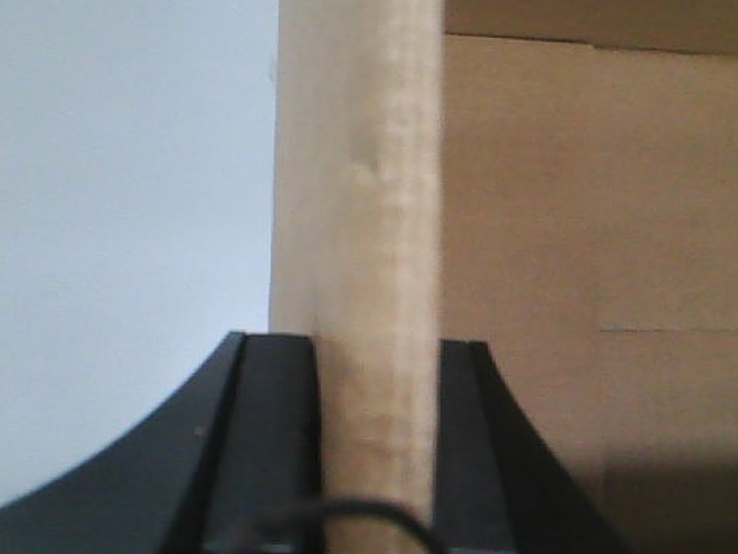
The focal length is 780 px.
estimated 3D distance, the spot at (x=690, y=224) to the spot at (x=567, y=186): 60 mm
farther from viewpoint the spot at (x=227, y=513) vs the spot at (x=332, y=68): the spot at (x=332, y=68)
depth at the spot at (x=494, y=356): 339 mm
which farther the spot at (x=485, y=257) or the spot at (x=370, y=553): the spot at (x=485, y=257)
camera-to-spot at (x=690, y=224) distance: 360 mm
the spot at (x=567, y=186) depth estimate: 351 mm
